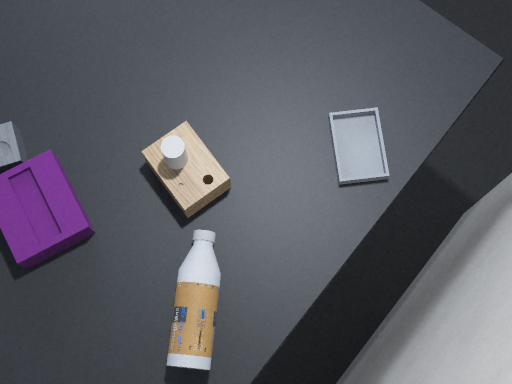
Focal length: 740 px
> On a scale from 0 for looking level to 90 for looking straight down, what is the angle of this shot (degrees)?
75°
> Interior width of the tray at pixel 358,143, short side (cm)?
6.1 centimetres
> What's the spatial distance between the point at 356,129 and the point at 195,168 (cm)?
24.1 centimetres
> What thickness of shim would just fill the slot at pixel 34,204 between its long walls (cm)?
3.3 centimetres
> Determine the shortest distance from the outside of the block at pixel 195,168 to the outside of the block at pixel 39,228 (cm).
10.8 centimetres
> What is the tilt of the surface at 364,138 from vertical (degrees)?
90°
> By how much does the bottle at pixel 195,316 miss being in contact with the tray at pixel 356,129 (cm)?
18.7 centimetres
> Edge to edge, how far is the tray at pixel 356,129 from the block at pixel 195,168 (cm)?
15.0 centimetres
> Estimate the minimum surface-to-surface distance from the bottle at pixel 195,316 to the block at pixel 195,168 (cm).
2.7 centimetres
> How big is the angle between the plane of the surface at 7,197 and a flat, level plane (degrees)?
0°
